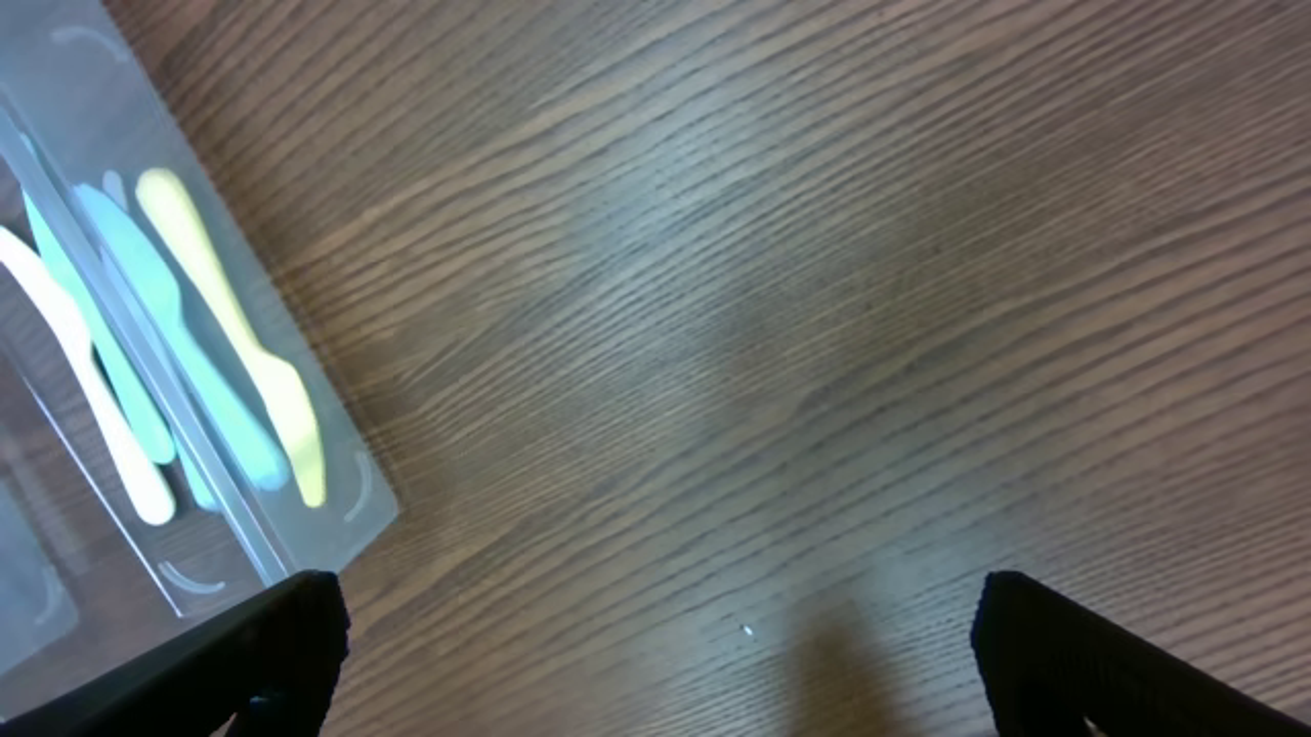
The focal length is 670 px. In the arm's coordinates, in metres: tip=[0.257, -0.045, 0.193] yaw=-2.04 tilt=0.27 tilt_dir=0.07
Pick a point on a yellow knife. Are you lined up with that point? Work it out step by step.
Yellow knife: at (160, 193)
Where the gripper would land: (718, 356)
Gap right in the picture ≈ -0.258 m
Gap up in the picture ≈ 0.072 m
Picture right, in the arm's axes = (cos(yaw), sin(yaw)) = (cos(-2.04), sin(-2.04)) = (-0.452, -0.892)
Picture up, in the arm's axes = (-sin(yaw), cos(yaw)) = (0.892, -0.452)
Move = gap right * picture right + gap up * picture up = -0.258 * (-0.452, -0.892) + 0.072 * (0.892, -0.452) = (0.181, 0.198) m
New position = tip + move = (0.257, -0.045) + (0.181, 0.198) = (0.438, 0.153) m
Distance to move = sqrt(0.181^2 + 0.198^2) = 0.268 m
Lined up (within 0.02 m)? 0.268 >= 0.02, so no
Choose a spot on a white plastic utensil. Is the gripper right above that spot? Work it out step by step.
White plastic utensil: at (144, 482)
Where the gripper would land: (718, 356)
Gap right in the picture ≈ -0.297 m
Gap up in the picture ≈ -0.075 m
Picture right, in the arm's axes = (cos(yaw), sin(yaw)) = (cos(-2.04), sin(-2.04)) = (-0.452, -0.892)
Picture up, in the arm's axes = (-sin(yaw), cos(yaw)) = (0.892, -0.452)
Move = gap right * picture right + gap up * picture up = -0.297 * (-0.452, -0.892) + (-0.075) * (0.892, -0.452) = (0.067, 0.299) m
New position = tip + move = (0.257, -0.045) + (0.067, 0.299) = (0.324, 0.254) m
Distance to move = sqrt(0.067^2 + 0.299^2) = 0.306 m
Lined up (within 0.02 m)? 0.306 >= 0.02, so no
